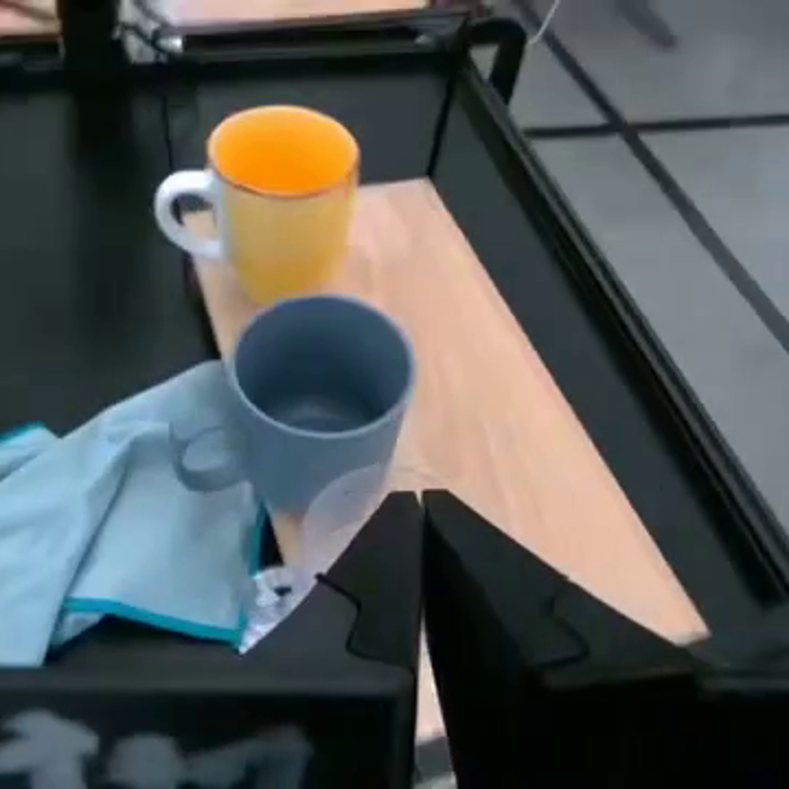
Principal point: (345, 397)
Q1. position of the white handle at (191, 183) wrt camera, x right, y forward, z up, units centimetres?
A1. (-8.9, 40.0, 12.1)

